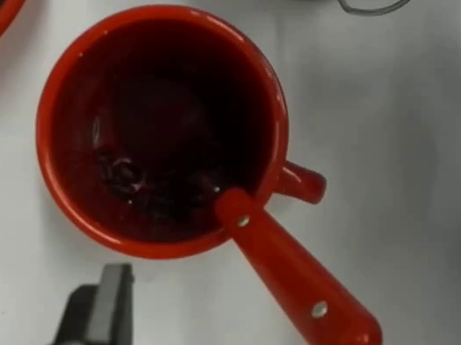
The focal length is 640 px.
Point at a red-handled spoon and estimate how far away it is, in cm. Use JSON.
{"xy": [333, 320], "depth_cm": 16.4}
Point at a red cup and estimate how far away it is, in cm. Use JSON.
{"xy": [158, 38], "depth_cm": 25.2}
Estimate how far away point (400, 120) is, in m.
0.306
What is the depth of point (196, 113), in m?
0.300
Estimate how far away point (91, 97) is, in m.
0.284
